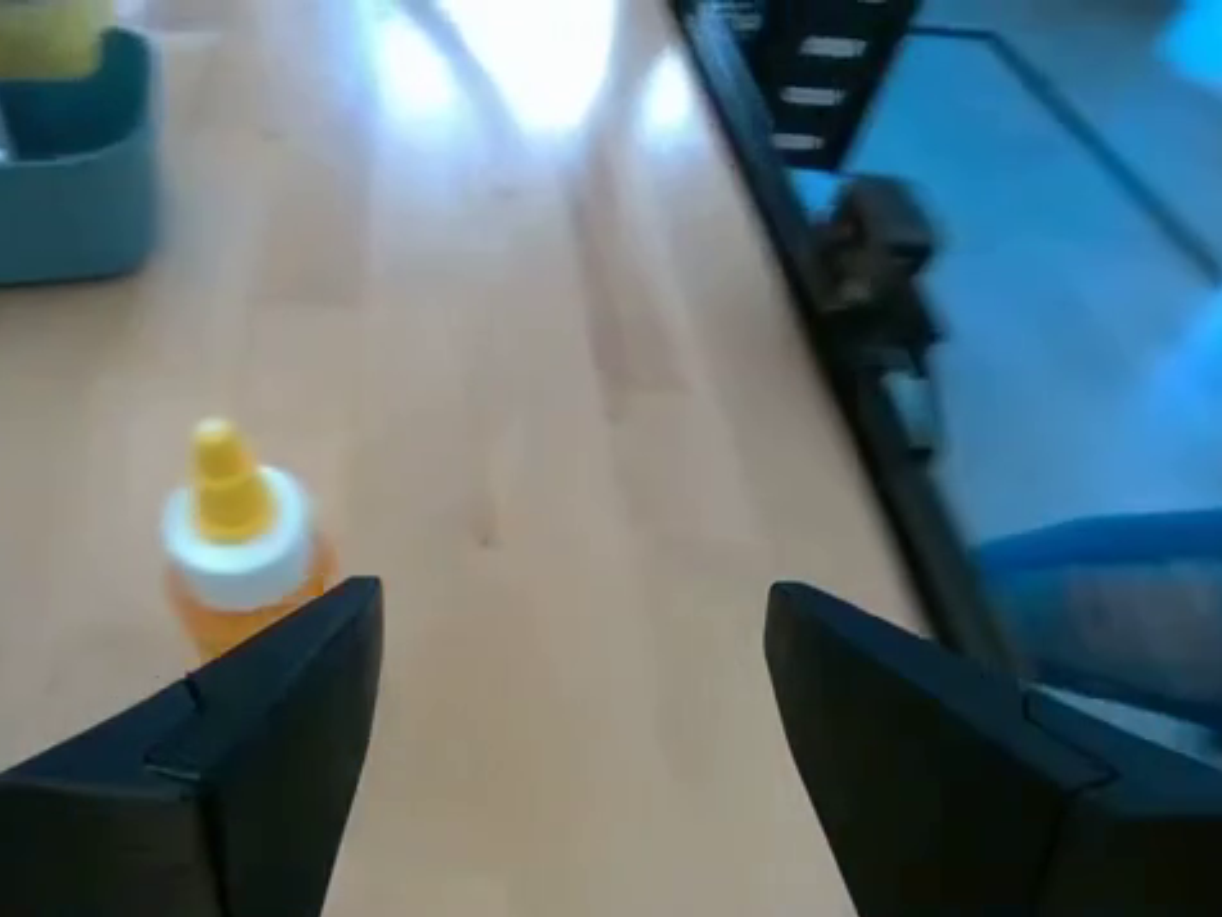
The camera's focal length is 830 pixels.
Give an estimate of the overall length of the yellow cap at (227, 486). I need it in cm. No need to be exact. 2 cm
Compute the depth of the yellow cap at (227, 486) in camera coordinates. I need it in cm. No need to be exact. 15 cm
